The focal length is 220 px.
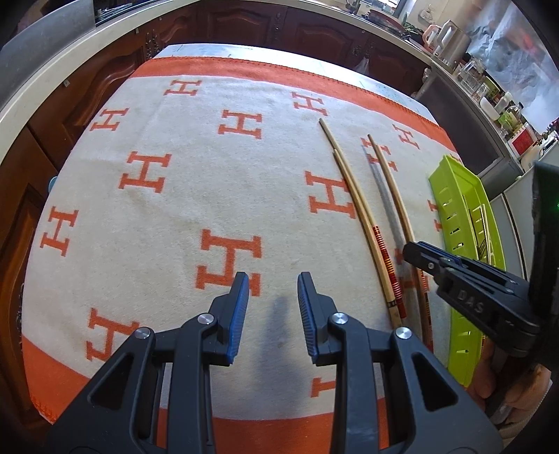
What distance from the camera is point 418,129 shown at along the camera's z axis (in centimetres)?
31.7

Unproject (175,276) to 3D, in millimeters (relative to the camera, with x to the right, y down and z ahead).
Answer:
(-70, 41, 137)

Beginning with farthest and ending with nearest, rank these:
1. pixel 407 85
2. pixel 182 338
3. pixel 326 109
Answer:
pixel 407 85, pixel 326 109, pixel 182 338

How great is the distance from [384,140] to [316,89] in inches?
5.05

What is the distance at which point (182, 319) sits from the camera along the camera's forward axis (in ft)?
0.410

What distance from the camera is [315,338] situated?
70 mm

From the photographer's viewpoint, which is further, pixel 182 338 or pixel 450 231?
pixel 450 231

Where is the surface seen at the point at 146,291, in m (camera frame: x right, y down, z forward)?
(-0.091, 0.051, 0.127)

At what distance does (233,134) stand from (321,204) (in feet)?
0.367

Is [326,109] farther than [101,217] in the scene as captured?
Yes

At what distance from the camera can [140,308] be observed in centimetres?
12.0

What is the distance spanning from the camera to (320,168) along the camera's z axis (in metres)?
0.207

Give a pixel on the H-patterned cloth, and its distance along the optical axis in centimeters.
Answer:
[196, 196], 16.7 centimeters

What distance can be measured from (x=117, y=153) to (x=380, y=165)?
295 millimetres

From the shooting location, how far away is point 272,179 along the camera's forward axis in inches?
7.43

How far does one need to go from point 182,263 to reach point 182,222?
32mm

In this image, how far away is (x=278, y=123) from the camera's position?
22.5cm

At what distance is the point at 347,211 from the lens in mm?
191
